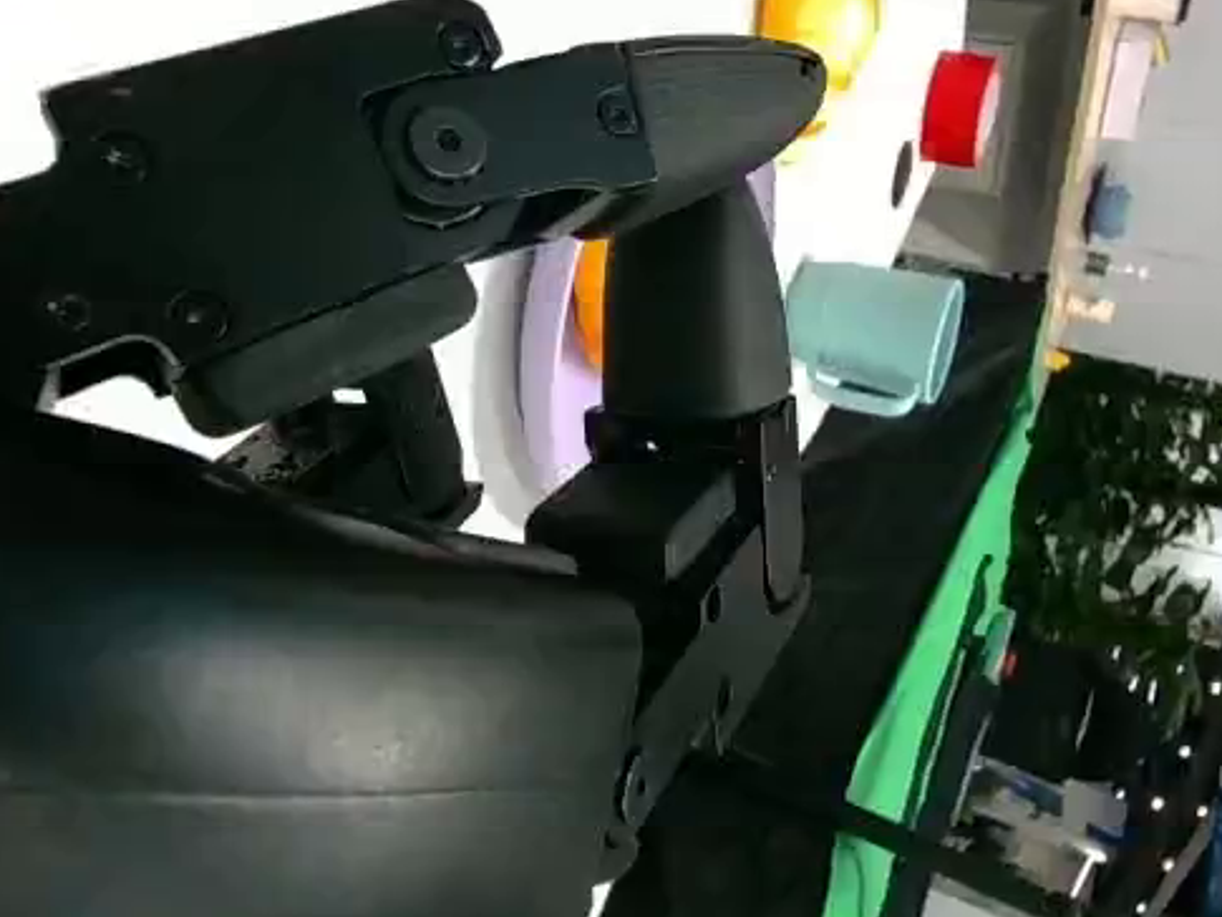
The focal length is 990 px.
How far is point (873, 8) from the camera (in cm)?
46.9
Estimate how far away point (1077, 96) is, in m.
1.944
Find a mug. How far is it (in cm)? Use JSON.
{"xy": [870, 331], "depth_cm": 59.2}
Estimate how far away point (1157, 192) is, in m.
2.172
